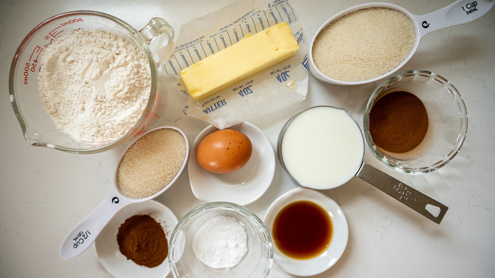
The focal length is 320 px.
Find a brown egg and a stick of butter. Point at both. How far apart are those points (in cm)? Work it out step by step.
Brown egg: at (224, 151), depth ~ 29.4 cm
Stick of butter: at (240, 60), depth ~ 30.8 cm
Difference in the image plane ~ 8.8 cm
Depth difference = 30.8 - 29.4 = 1.4 cm
Distance = sqrt(difference in the image plane**2 + depth difference**2) = sqrt(8.8**2 + 1.4**2) = 8.9 cm
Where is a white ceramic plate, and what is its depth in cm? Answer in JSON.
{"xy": [336, 237], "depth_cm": 33.3}
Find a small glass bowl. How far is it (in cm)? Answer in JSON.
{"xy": [438, 122], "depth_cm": 33.2}
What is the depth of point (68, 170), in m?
0.34
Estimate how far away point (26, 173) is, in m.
0.34
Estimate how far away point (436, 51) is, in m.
0.34
